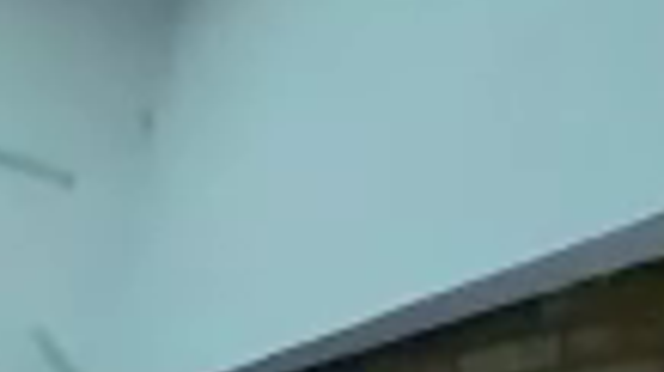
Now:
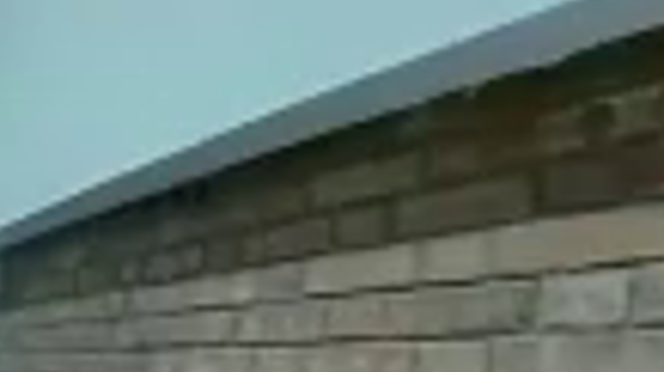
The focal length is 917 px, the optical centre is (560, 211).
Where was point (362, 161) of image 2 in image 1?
[506, 342]
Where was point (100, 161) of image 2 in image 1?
[261, 339]
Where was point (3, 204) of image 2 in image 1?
out of view
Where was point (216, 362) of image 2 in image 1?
out of view
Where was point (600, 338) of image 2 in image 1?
out of view
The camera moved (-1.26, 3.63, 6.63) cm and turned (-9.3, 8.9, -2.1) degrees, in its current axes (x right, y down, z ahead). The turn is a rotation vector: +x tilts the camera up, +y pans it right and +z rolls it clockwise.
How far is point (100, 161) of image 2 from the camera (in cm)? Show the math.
In image 1: (261, 339)
Lens distortion: too large to triangulate
Estimated depth ≈ 145.7 cm
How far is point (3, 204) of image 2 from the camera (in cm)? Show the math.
In image 1: out of view, so can't triangulate
Estimated depth ≈ 183.8 cm
